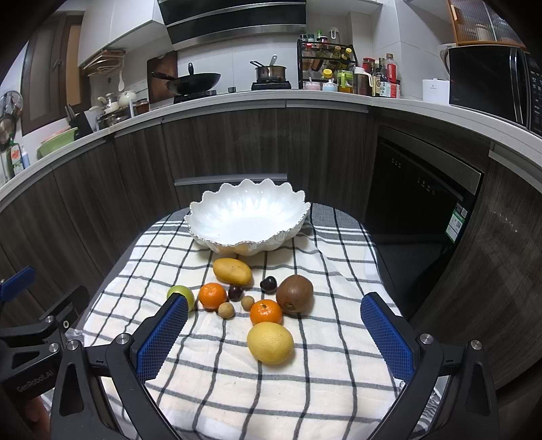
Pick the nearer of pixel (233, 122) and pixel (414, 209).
pixel (414, 209)
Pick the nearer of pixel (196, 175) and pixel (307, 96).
pixel (307, 96)
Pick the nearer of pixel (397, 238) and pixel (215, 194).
pixel (215, 194)
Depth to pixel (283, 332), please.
0.239 m
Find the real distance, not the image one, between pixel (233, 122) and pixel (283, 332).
0.843 m
